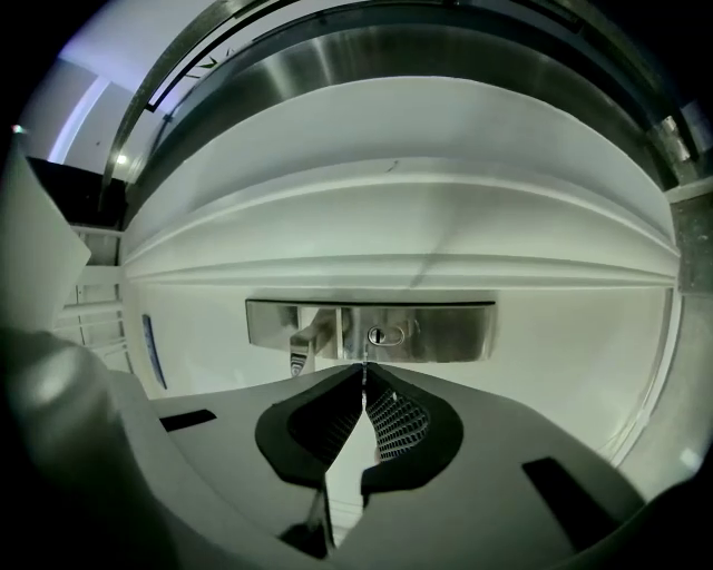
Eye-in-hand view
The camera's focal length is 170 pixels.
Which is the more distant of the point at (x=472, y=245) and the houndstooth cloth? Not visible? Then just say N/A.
N/A

Looking at this photo, what's the depth of the point at (x=447, y=374)? Use centimetres. No need to be exact. Don't use digits.
Seventeen centimetres

